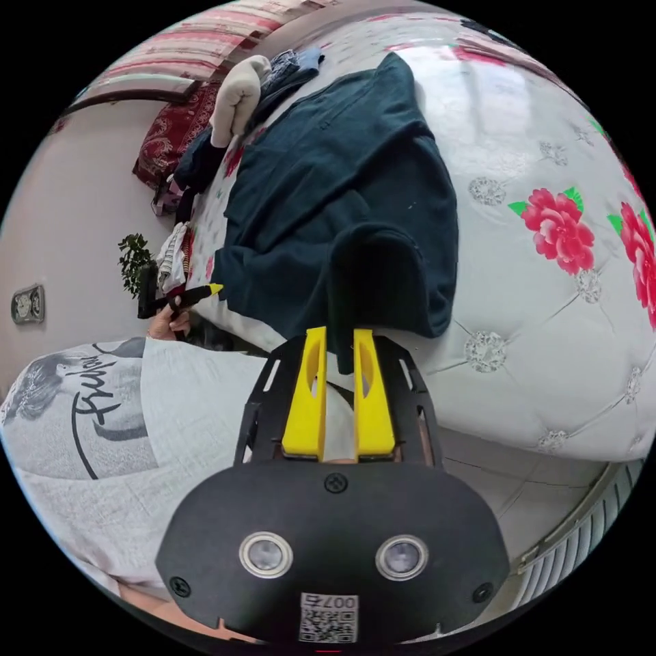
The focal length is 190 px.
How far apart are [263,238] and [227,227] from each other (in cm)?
26.9

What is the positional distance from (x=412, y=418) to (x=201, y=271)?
0.916 metres

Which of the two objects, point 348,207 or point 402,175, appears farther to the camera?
point 348,207

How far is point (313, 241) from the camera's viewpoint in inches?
10.08

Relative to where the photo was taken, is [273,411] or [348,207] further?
[348,207]

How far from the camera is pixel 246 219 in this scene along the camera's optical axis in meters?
0.402

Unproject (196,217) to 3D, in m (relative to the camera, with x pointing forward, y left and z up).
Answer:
(0.870, 0.793, 0.708)

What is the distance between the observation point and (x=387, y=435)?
0.202 feet

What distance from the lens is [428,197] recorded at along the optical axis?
0.514 feet

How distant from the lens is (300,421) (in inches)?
2.66

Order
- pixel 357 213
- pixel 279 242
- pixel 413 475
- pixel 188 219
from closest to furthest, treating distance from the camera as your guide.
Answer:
pixel 413 475, pixel 357 213, pixel 279 242, pixel 188 219

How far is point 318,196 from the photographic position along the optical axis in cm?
23.9

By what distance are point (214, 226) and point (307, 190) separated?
588mm

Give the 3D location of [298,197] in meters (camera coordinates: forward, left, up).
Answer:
(0.266, 0.048, 0.224)

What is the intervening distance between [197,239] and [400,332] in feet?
3.604

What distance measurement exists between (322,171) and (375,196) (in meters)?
0.117

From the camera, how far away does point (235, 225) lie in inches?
17.51

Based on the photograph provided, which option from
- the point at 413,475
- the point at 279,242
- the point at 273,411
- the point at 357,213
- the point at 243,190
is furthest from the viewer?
the point at 243,190

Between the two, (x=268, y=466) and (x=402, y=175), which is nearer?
(x=268, y=466)

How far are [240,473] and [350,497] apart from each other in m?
0.033

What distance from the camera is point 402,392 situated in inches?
3.00

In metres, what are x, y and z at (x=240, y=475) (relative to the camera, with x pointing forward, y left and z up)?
(0.045, 0.026, -0.042)

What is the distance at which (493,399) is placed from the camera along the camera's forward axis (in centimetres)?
13.6
